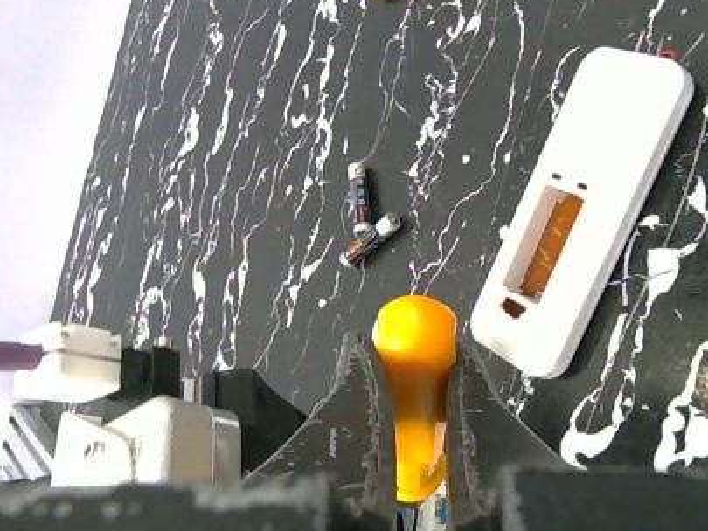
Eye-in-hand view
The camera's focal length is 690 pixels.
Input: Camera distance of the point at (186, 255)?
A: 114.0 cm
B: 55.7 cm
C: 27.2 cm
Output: B
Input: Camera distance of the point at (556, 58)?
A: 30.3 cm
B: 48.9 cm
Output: A
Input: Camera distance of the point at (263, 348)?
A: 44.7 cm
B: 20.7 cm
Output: A
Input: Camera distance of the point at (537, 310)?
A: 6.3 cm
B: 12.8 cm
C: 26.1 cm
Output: C
